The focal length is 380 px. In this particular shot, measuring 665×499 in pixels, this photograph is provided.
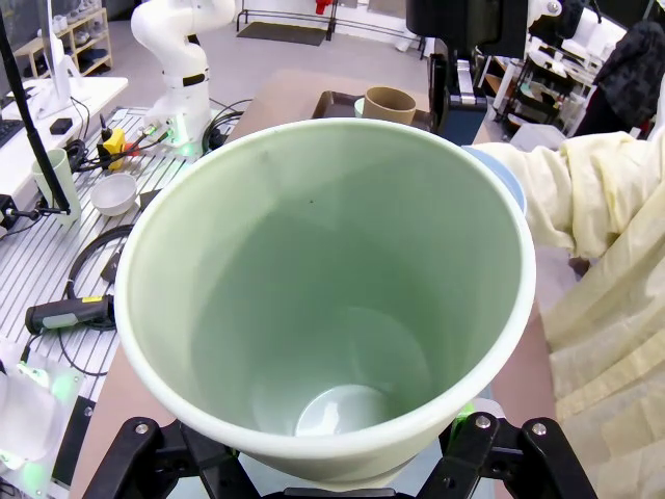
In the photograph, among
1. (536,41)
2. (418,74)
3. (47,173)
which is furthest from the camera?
(418,74)

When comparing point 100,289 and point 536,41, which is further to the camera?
point 536,41

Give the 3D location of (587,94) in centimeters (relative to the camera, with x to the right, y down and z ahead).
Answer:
(206.8, -135.2, 242.0)

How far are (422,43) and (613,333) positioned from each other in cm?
397.8

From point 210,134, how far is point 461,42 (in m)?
0.812

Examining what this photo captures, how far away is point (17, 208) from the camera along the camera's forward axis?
64.8cm

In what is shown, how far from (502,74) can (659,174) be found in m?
3.301

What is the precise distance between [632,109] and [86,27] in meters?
4.135

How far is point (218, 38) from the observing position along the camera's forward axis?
3.287m

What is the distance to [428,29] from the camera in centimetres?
22.2

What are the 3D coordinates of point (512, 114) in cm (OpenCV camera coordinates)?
(146.9, -119.5, 276.3)

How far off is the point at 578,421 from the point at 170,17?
3.359 ft

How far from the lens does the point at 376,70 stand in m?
3.142

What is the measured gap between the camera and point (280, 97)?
0.845 m

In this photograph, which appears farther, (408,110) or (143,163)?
(143,163)

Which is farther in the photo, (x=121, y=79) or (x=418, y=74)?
(x=418, y=74)

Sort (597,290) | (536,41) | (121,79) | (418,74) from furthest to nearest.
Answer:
(418,74) → (536,41) → (121,79) → (597,290)

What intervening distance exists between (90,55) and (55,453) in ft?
11.349

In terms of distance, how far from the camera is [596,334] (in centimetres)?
40.3

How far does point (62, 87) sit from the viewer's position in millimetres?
714

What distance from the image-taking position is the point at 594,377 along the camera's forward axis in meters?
0.383

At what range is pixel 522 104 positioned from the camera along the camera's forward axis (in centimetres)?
254.8

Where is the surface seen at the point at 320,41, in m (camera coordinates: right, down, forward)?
(-0.168, -2.244, 3.465)
